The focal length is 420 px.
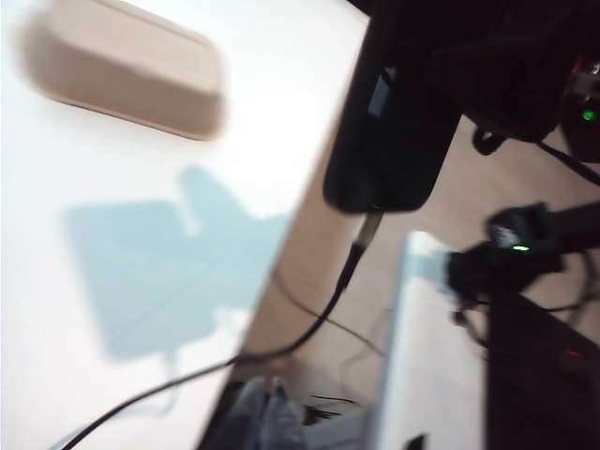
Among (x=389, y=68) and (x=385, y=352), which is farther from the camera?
(x=385, y=352)

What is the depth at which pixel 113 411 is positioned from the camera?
300 mm

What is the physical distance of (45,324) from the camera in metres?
0.299

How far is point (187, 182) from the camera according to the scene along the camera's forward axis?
1.359 feet

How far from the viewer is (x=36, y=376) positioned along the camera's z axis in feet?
0.931

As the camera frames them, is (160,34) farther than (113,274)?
Yes

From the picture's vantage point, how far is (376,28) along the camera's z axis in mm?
149

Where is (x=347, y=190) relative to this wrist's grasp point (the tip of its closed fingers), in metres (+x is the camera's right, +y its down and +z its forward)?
(0.025, -0.052, 0.079)

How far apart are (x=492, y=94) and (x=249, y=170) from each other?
12.22 inches

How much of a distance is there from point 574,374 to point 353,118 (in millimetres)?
652

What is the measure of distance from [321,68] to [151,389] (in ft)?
1.610

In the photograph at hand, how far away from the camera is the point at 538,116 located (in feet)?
0.687

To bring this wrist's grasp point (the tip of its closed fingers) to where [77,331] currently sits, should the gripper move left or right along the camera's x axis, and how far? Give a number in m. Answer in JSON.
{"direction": "left", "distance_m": 0.157}

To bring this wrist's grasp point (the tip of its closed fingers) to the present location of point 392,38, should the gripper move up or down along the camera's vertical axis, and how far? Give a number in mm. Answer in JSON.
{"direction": "up", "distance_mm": 103}

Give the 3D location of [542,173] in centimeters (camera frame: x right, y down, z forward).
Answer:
(168.5, -37.6, 307.8)

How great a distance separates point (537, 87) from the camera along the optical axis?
7.88 inches

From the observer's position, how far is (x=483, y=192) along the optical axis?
245.8 centimetres

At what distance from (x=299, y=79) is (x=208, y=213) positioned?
0.899ft

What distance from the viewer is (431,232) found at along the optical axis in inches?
79.19

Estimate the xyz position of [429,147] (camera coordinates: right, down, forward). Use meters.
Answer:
(0.056, -0.036, 0.196)

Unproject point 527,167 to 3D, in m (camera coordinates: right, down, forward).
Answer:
(1.535, -0.412, 2.996)

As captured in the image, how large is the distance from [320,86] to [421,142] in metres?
0.450

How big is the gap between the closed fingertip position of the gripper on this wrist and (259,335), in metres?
1.208

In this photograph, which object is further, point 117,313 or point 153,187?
point 153,187

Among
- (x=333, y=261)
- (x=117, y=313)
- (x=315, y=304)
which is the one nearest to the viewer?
(x=117, y=313)

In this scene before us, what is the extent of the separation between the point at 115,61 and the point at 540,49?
0.327 metres

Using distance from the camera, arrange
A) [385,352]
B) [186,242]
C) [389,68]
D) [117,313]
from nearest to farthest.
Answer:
[389,68], [117,313], [186,242], [385,352]
